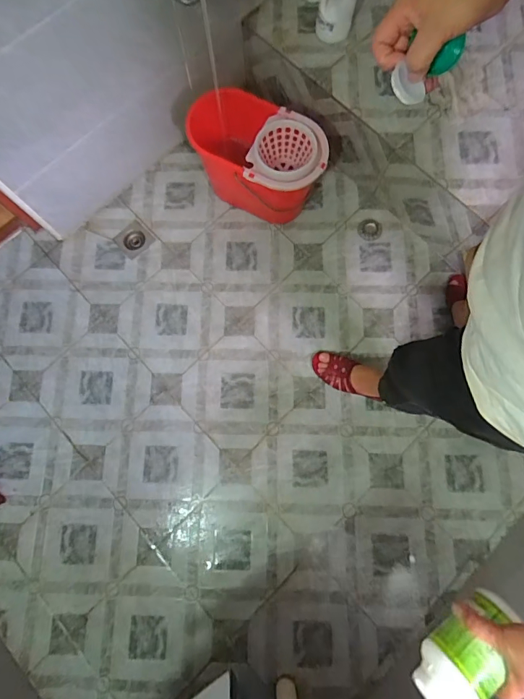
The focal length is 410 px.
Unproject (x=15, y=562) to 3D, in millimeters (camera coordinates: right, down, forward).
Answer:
(-637, 544, 1079)

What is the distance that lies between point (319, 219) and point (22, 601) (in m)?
1.32

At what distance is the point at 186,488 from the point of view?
44.25 inches

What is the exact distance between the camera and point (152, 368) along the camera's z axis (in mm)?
1183

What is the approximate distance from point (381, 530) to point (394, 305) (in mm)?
616

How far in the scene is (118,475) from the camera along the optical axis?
44.28 inches

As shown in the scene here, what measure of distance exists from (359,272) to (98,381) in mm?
837

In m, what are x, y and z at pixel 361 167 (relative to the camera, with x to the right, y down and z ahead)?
(0.298, -0.552, 1.197)

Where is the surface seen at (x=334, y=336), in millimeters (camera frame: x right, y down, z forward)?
(212, -42, 1199)

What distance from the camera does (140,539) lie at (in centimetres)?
110.4

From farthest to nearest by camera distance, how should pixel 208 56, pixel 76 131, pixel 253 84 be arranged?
pixel 253 84, pixel 208 56, pixel 76 131

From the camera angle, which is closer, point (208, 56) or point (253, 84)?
point (208, 56)

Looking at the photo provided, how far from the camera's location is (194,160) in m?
1.28

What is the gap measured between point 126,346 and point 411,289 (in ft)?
2.84

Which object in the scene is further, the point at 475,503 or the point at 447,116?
the point at 475,503

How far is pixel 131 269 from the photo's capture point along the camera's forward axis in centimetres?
123.2

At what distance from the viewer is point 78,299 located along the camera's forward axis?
1207mm

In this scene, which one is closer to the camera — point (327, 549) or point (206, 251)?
point (327, 549)

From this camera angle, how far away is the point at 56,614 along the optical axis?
1.06 metres

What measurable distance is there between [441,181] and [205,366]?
0.79 metres

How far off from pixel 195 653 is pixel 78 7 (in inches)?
57.79

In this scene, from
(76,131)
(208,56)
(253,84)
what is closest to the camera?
(76,131)

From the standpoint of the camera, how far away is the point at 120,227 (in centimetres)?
123.4
